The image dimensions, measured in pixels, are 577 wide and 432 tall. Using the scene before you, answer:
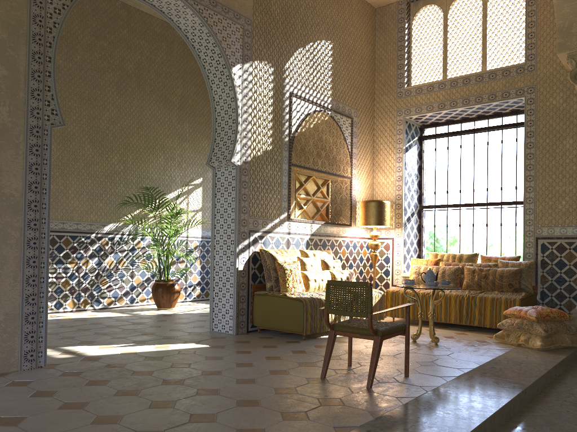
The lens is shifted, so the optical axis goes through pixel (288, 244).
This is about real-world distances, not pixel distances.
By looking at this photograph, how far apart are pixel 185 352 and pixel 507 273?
671cm

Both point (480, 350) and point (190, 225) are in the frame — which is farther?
point (190, 225)

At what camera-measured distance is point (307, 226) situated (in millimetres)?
10806

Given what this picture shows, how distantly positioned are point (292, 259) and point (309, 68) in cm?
429

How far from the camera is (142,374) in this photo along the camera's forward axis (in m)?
6.11

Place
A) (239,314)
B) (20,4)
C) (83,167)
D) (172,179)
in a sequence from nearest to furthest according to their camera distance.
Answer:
(20,4)
(239,314)
(83,167)
(172,179)

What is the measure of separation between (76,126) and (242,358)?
8.00 meters

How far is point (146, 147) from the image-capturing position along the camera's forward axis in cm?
1357

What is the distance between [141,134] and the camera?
13452 millimetres

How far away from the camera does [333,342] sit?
6225 mm

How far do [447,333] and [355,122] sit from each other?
560cm

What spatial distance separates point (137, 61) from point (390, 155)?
23.5 feet

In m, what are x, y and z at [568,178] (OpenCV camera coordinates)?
(5.73, -1.35, 10.20)

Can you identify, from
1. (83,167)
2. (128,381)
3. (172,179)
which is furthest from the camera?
(172,179)

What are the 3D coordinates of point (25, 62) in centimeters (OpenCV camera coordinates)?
(-329, -226, 623)

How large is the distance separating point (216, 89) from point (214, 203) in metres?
2.14

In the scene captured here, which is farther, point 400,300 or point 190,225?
point 190,225

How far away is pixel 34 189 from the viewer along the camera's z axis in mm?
6314

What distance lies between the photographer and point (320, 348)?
315 inches

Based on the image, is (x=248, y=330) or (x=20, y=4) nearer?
(x=20, y=4)

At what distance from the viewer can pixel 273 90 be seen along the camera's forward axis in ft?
32.5

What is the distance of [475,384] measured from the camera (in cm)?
594

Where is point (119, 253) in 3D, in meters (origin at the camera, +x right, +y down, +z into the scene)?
(-4.38, 0.25, 12.96)
